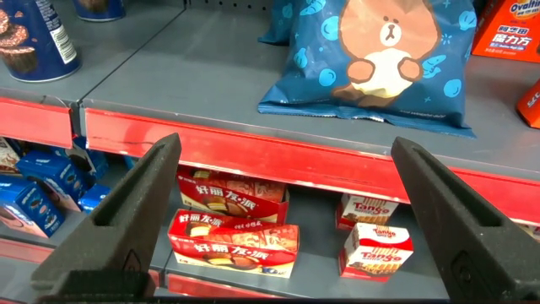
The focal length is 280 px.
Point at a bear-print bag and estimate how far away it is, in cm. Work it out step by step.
Location: (380, 54)
Edge pixels: (290, 48), (464, 68)
Size in the image = sqrt((464 - 290)**2 + (68 - 48)**2) = 175 px
True size ~ 16.3 cm
Distance from the camera = focal length * true size / size in the image = 280 * 16.3 / 175 = 26.1 cm
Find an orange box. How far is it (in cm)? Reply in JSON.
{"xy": [507, 39], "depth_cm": 40.1}
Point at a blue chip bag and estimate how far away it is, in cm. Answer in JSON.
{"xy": [276, 36], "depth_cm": 38.2}
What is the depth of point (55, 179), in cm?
55.6
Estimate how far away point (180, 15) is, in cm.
45.3
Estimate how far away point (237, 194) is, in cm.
58.4
